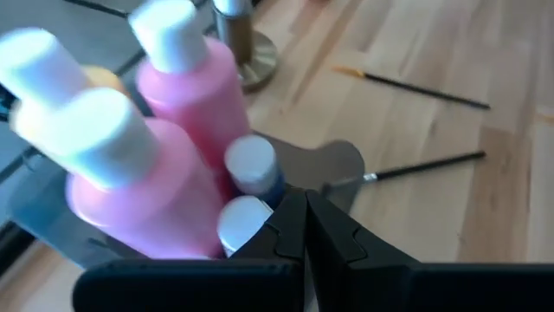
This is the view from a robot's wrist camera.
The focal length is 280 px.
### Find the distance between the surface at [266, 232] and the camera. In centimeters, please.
Approx. 7.1 cm.

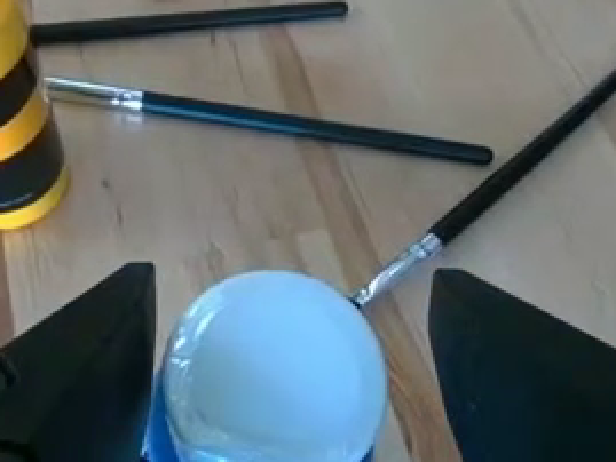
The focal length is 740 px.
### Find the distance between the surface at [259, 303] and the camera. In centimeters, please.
Approx. 9.0 cm.

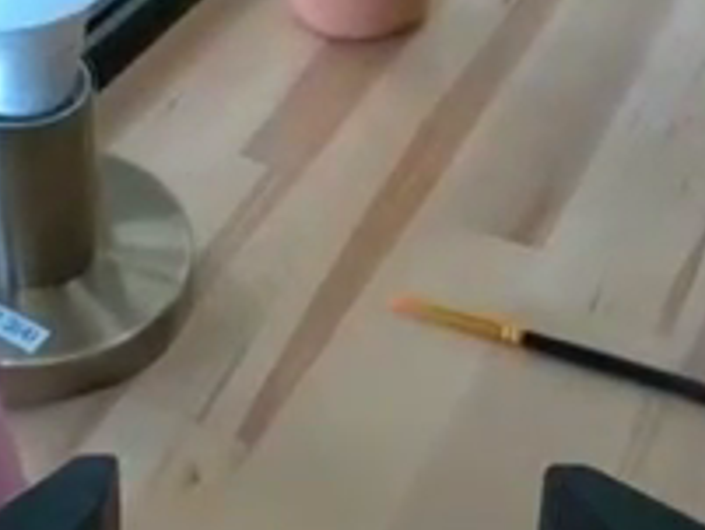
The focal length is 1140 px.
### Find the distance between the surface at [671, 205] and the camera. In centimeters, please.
Approx. 39.1 cm.

